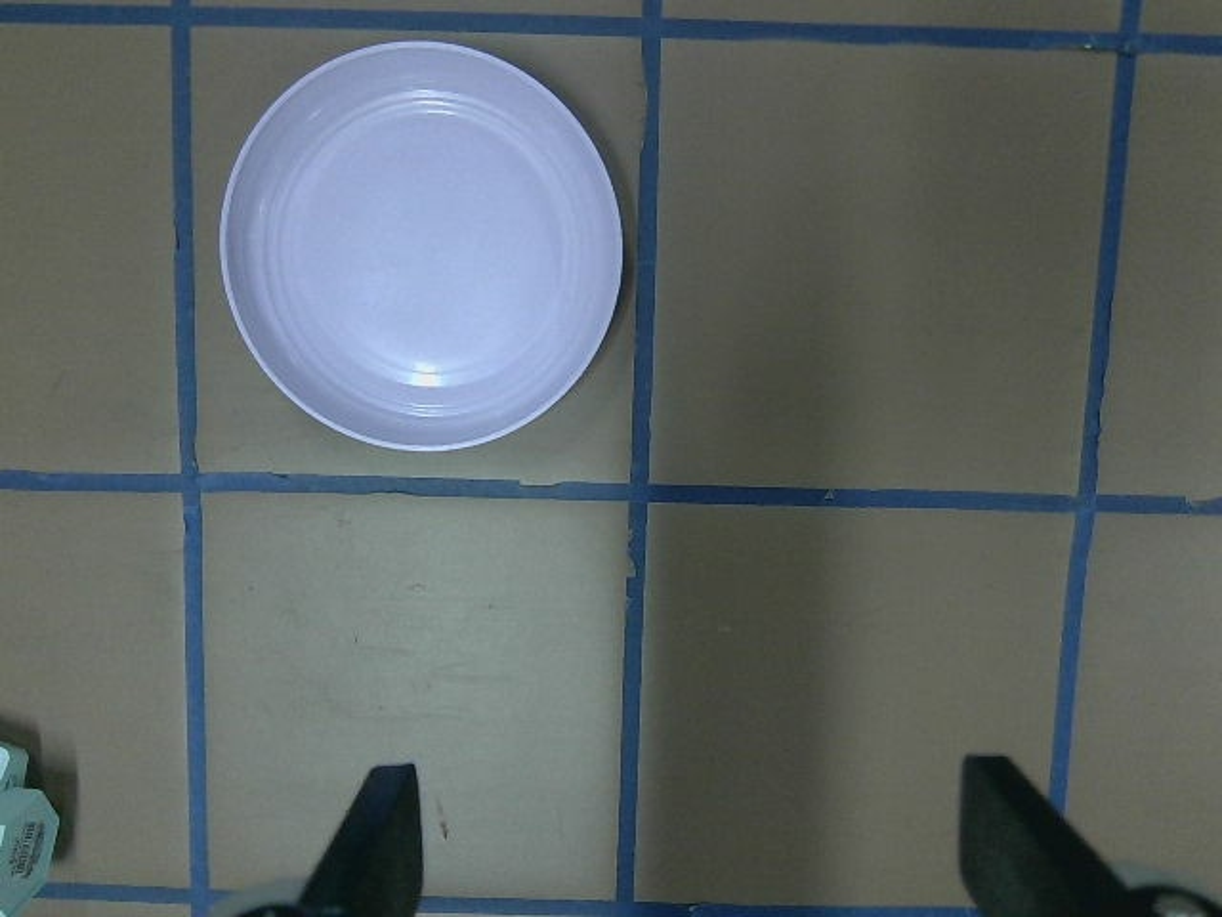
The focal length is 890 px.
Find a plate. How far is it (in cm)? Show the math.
Location: (422, 239)
Opposite edges: (421, 42), (421, 449)
Span in pixels = 449 - 42 = 407 px
Physical span: about 20.2 cm
Depth = focal length * physical span / span in pixels = 890 * 20.2 / 407 = 44.2 cm
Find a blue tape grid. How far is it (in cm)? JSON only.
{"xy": [646, 495], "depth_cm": 48.2}
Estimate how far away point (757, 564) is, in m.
0.487
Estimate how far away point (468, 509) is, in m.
0.483
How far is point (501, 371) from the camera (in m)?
0.467
